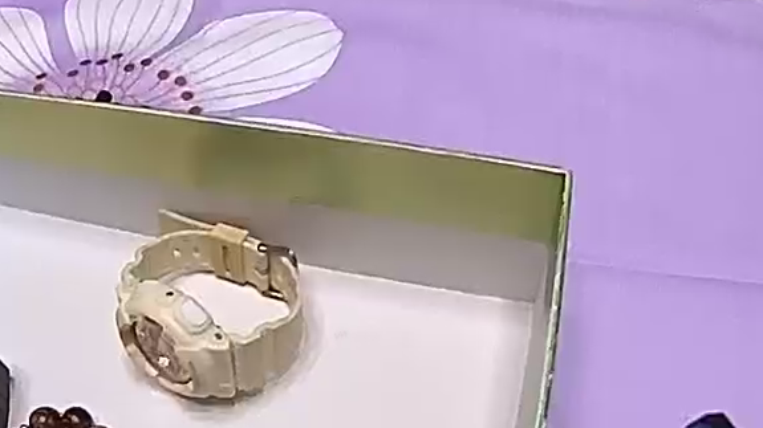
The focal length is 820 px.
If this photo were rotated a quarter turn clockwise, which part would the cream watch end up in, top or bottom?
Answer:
top
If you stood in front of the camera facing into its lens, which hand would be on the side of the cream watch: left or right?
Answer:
right
